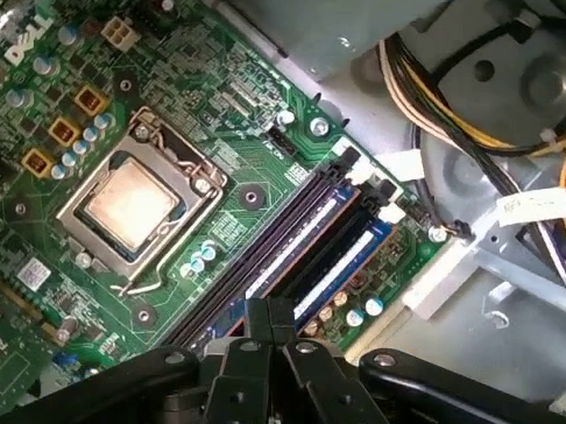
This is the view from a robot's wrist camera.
Determine the physical width of the processor socket located at (153, 190). about 67 mm
